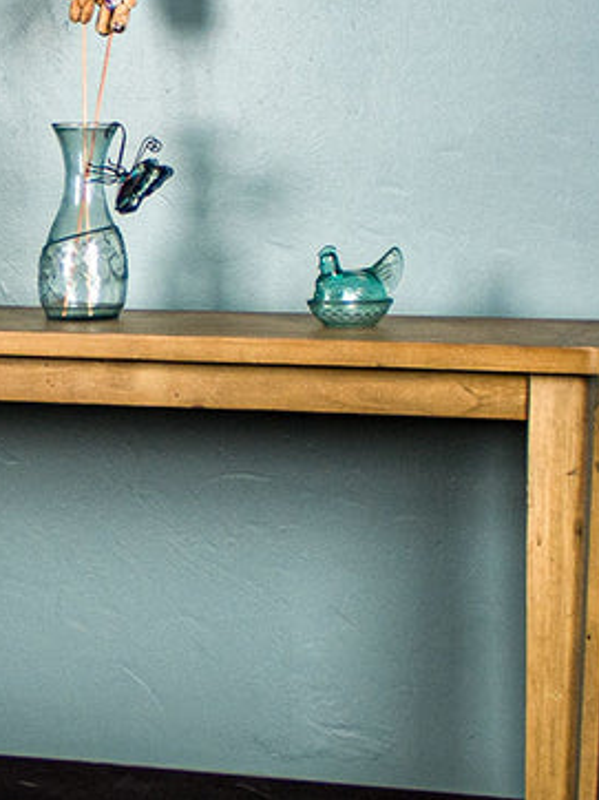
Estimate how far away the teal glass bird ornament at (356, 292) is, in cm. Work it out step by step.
Edges: (313, 285), (398, 285)
Actual span ≈ 11.4 cm
Apparent span = 398 - 313 = 85 px
Focal length ≈ 2140 px
Depth = focal length * actual span / apparent span = 2140 * 11.4 / 85 = 287.0 cm
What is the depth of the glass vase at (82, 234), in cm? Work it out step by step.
Edges: (82, 123), (82, 321)
Actual span ≈ 27.8 cm
Apparent span = 321 - 123 = 198 px
Depth = focal length * actual span / apparent span = 2140 * 27.8 / 198 = 300.5 cm
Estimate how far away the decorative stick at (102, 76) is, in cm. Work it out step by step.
Edges: (113, 35), (91, 125)
Actual span ≈ 14.0 cm
Apparent span = sqrt((113 - 91)^2 + (125 - 35)^2) = 93 px
Depth = focal length * actual span / apparent span = 2140 * 14.0 / 93 = 322.2 cm
